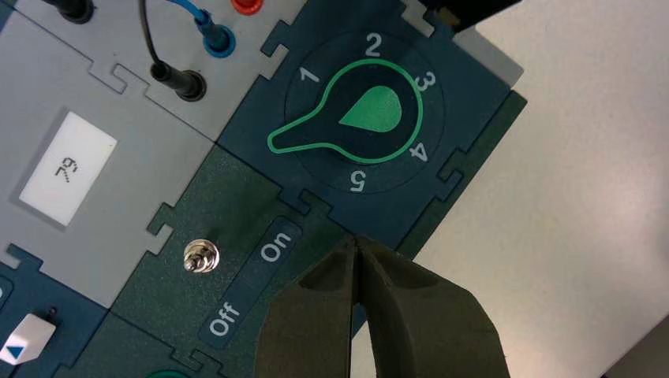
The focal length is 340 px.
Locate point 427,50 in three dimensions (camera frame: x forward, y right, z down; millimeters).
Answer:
(155, 43, -64)

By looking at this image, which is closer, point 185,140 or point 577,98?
point 185,140

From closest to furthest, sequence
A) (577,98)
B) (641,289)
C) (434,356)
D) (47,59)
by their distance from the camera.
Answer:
1. (434,356)
2. (47,59)
3. (577,98)
4. (641,289)

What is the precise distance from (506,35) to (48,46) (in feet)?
0.879

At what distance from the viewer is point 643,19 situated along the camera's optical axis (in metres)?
0.242

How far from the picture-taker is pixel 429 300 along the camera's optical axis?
0.081 m

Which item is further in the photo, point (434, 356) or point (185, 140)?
point (185, 140)

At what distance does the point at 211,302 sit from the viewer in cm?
17.0

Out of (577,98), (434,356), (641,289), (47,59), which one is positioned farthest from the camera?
(641,289)

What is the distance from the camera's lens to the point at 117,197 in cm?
16.1

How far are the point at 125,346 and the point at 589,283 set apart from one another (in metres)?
0.329

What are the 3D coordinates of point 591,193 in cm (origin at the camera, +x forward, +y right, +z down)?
(26.2, 19.9, 0.2)

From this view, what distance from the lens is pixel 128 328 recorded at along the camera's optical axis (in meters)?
0.170

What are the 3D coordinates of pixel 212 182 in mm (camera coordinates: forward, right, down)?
(161, -57, -4)

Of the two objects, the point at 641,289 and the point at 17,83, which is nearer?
the point at 17,83

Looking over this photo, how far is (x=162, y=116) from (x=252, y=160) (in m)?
0.045

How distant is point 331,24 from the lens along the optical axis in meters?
0.151

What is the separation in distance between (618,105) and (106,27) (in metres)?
0.327

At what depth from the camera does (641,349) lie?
286mm

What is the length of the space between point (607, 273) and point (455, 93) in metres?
0.231

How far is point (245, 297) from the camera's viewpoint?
17.1cm

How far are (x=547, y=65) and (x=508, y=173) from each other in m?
0.082

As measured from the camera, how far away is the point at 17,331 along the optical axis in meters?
0.154
